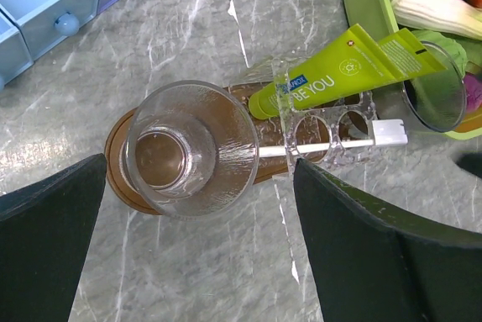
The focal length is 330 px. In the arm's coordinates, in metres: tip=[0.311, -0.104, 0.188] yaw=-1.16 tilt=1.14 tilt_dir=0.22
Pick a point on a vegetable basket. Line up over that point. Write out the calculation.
Vegetable basket: pixel (367, 3)
Where the gripper would land: (140, 180)
Offset right in the image ≈ 0.253 m
Offset up in the image ≈ 0.217 m
Image right, in the arm's axes = (cos(yaw), sin(yaw)) = (cos(-1.16), sin(-1.16)) = (0.399, -0.917)
Image up, in the arm's axes = (-sin(yaw), cos(yaw)) = (0.917, 0.399)
Move = offset right * image right + offset up * image up = 0.253 * (0.399, -0.917) + 0.217 * (0.917, 0.399) = (0.300, -0.145) m
New position = tip + move = (0.311, -0.104) + (0.300, -0.145) = (0.611, -0.249) m
Length of the move = sqrt(0.300^2 + (-0.145)^2) = 0.333 m
Already lined up (within 0.02 m)? 0.333 >= 0.02, so no
